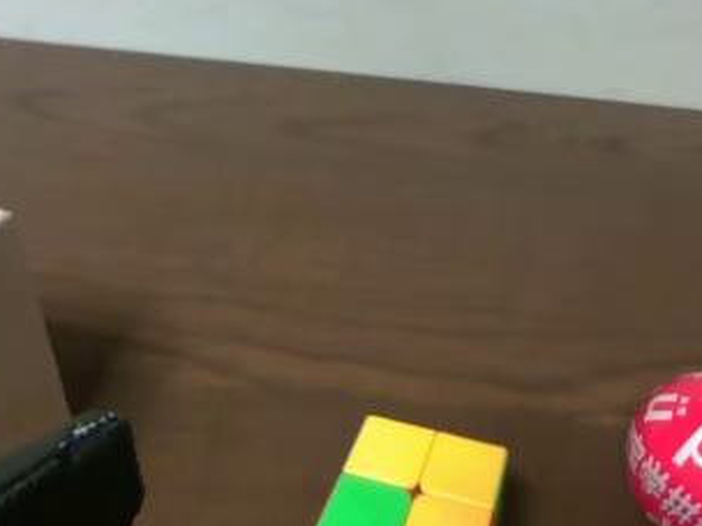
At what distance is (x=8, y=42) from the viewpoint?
0.646 m

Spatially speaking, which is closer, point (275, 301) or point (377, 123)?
point (275, 301)

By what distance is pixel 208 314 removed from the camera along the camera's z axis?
37.7 centimetres

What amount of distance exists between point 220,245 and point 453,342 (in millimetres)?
142

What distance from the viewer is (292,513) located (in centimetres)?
28.9

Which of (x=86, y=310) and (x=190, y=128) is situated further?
(x=190, y=128)

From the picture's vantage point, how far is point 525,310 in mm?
375

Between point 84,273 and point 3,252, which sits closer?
point 3,252

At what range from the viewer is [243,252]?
0.418 meters

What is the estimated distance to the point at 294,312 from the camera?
0.377m

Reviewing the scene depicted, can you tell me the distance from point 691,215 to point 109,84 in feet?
1.412

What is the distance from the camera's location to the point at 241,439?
316 millimetres

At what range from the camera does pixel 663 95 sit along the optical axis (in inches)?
22.43

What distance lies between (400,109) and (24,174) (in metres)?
0.250

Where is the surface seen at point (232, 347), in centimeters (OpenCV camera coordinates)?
(-5.2, 3.8, 35.9)

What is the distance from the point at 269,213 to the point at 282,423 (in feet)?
0.515

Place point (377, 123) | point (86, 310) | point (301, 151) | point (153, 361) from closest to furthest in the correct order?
point (153, 361) < point (86, 310) < point (301, 151) < point (377, 123)

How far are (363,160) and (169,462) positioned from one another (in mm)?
249

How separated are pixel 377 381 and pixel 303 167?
0.633 feet

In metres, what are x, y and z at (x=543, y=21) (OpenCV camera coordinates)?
(0.149, -0.187, 0.555)

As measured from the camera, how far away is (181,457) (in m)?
0.310

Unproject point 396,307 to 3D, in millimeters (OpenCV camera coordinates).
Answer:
(24, 22, 379)

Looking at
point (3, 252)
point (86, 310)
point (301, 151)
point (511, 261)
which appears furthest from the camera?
point (301, 151)
